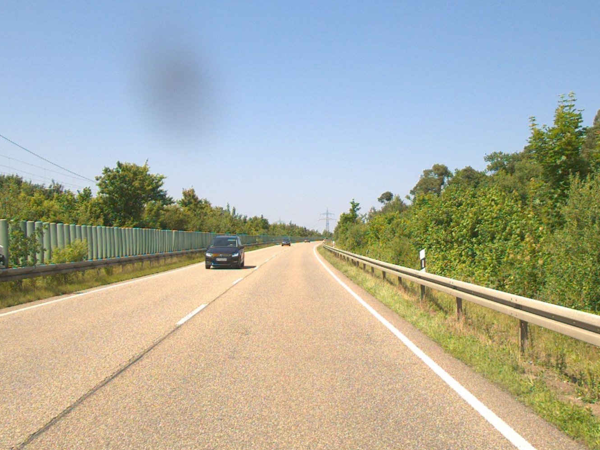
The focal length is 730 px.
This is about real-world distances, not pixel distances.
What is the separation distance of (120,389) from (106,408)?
0.76m

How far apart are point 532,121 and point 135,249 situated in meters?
21.3

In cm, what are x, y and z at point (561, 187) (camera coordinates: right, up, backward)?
(630, 86, -1746)

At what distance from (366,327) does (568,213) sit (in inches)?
227

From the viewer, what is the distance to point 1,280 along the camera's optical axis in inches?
701

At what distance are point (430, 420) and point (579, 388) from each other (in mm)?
2729

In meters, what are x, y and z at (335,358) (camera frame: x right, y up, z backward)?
(0.46, -1.65, -9.40)

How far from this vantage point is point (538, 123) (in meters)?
18.3

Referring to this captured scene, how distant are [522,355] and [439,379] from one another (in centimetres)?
214

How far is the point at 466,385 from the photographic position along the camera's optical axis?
25.0 ft

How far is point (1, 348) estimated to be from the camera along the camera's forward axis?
396 inches

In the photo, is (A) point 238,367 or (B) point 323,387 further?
(A) point 238,367

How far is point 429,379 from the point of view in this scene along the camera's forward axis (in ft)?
26.3

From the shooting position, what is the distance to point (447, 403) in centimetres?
683

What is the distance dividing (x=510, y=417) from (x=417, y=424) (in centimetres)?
87

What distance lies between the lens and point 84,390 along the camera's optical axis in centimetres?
736

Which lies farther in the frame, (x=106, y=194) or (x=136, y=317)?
(x=106, y=194)

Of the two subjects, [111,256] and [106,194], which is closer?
[111,256]

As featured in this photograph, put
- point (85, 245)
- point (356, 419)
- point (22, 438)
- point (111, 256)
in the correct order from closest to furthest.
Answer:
1. point (22, 438)
2. point (356, 419)
3. point (85, 245)
4. point (111, 256)

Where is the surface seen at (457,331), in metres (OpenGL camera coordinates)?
(2.66, -1.71, -12.20)

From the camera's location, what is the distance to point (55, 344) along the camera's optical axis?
10.4 m

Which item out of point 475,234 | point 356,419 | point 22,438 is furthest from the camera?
point 475,234

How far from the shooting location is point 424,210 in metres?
36.5
